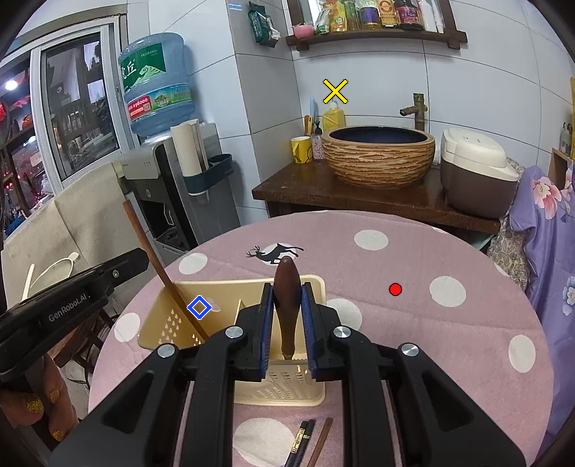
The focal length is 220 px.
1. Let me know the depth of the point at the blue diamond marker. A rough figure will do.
193 millimetres
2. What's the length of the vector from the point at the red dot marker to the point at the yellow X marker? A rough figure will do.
874 millimetres
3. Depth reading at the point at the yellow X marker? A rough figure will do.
824 millimetres
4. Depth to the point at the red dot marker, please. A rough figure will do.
319 millimetres
